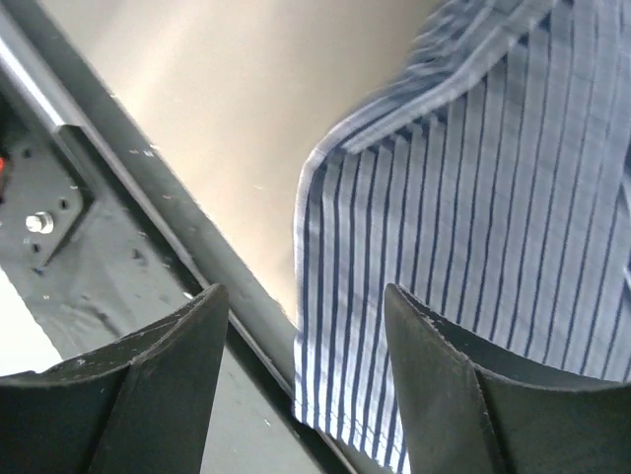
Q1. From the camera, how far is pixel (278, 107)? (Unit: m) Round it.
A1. 0.17 metres.

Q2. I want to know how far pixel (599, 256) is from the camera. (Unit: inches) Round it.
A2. It's roughly 5 inches from the lens.

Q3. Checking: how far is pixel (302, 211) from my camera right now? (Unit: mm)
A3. 173 millimetres.

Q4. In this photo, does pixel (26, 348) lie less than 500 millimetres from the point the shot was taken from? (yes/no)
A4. Yes

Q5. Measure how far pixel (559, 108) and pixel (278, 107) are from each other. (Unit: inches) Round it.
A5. Approximately 4 inches.

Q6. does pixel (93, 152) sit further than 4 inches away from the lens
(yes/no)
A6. Yes

